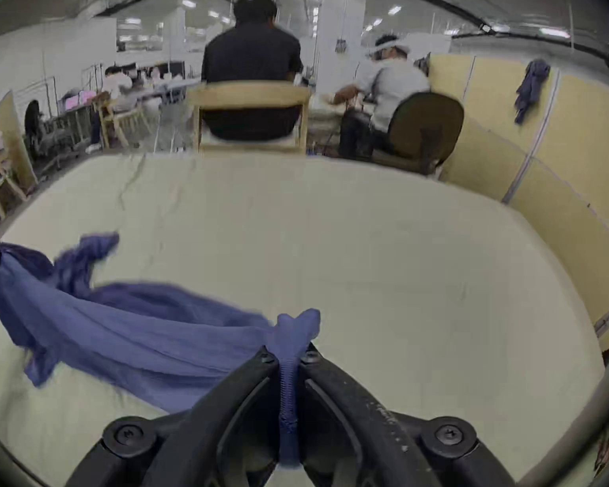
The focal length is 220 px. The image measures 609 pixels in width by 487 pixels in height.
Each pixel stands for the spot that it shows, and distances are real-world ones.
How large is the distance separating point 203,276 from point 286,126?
81.7cm

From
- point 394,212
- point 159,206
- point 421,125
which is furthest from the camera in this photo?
point 421,125

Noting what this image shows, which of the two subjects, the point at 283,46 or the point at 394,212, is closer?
the point at 394,212

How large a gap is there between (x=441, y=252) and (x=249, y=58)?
90.5 centimetres

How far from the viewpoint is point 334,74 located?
468.7cm

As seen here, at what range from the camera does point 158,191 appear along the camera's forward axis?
0.472 meters

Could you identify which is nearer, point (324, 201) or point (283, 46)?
point (324, 201)

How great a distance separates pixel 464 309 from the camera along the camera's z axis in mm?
313

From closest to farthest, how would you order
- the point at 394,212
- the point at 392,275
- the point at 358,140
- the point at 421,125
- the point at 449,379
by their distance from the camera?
the point at 449,379 → the point at 392,275 → the point at 394,212 → the point at 421,125 → the point at 358,140

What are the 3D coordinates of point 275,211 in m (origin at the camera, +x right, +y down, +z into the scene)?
(-0.059, -0.065, 0.449)

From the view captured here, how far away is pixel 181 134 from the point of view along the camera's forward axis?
1.418 meters

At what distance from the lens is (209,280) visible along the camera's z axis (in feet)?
1.005

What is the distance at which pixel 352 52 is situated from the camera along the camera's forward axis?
4.248 meters

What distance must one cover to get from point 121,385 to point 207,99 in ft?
2.858

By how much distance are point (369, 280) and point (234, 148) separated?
827mm

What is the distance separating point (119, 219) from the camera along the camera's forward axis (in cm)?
37.8

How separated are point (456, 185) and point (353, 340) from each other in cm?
195.0

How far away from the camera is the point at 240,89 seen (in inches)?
25.31

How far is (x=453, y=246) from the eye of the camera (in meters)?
0.437

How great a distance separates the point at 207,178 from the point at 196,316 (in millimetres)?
403

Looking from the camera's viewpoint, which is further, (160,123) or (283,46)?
(160,123)

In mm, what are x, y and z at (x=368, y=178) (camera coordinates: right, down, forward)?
(190, -191, 627)

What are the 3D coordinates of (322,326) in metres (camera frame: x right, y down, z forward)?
(0.024, 0.107, 0.276)
